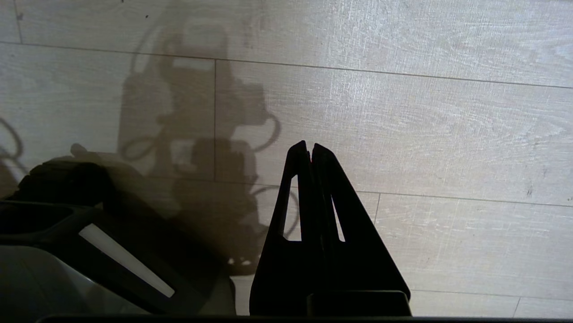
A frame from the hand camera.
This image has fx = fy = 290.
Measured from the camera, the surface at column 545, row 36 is 16.9 inches away.
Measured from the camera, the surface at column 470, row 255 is 21.3 inches away.
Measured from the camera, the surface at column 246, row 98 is 17.9 inches away.
